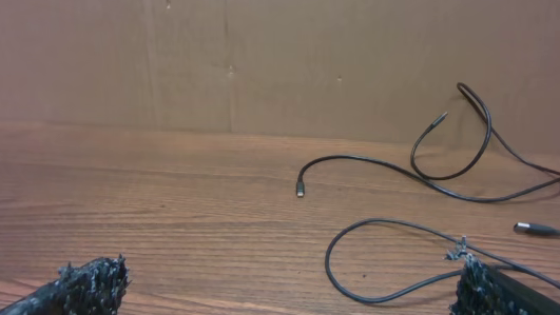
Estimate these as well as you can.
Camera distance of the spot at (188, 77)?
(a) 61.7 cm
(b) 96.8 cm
a
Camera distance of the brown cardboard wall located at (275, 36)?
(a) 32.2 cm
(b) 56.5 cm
b
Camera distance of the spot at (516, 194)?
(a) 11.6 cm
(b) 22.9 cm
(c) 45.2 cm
c
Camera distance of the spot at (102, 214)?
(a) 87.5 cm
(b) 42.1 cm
b
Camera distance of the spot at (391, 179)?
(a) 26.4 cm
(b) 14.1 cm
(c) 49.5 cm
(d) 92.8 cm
c
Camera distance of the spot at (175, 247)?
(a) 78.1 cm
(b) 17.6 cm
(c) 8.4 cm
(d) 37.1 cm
d
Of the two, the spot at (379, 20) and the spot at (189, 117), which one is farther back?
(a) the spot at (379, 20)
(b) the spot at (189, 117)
b
